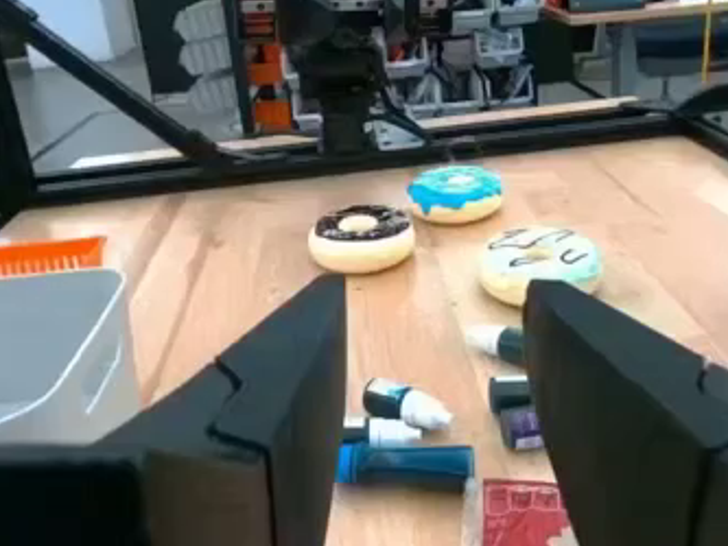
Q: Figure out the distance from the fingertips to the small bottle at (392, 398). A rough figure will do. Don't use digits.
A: twenty-seven centimetres
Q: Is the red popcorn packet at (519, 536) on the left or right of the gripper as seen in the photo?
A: right
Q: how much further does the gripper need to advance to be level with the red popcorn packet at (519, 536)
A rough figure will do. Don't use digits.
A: eleven centimetres
